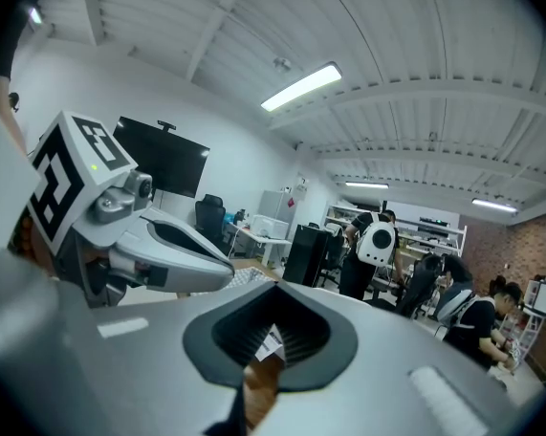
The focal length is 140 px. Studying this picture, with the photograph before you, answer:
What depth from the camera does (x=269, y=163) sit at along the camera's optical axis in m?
2.73

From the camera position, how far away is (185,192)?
1.65 meters

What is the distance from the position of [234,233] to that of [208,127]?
1.68m

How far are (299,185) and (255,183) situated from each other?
1116mm

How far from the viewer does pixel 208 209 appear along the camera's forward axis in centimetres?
203.2

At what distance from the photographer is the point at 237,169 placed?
7.777 ft

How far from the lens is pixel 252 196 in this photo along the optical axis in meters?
2.62

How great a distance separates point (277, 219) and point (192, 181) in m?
1.43

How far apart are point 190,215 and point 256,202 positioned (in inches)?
45.69

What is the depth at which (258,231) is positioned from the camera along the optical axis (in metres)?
1.85

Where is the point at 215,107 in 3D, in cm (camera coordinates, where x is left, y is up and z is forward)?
(95.5, 178.1, 194.9)

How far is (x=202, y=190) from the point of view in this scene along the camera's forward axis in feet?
6.78

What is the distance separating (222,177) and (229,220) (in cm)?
71.5

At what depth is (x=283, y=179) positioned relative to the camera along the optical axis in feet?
9.88

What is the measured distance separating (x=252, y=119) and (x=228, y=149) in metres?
0.80

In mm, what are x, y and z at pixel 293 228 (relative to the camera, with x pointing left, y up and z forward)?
(-461, -234, 3377)

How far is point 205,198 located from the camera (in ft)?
6.54

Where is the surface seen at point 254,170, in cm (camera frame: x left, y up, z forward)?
(33.3, 85.4, 257.2)
